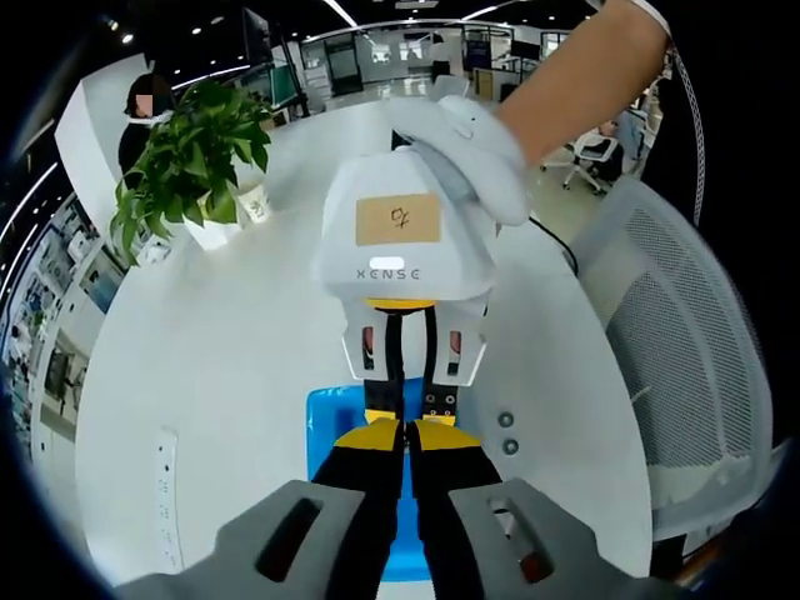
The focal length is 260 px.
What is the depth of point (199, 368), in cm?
28.4
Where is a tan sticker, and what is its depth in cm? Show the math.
Pixel: (388, 219)
Edges: (356, 221), (439, 217)
Apparent span = √((439 - 356)² + (221 - 217)²) = 83 px
Actual span ≈ 2.5 cm
Distance from the camera = focal length × actual span / apparent span = 260 × 2.5 / 83 = 7.8 cm
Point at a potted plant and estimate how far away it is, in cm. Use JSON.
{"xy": [193, 188], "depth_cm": 32.0}
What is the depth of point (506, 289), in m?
0.312
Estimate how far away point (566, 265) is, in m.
0.325
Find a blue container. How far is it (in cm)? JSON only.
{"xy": [334, 409], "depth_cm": 22.9}
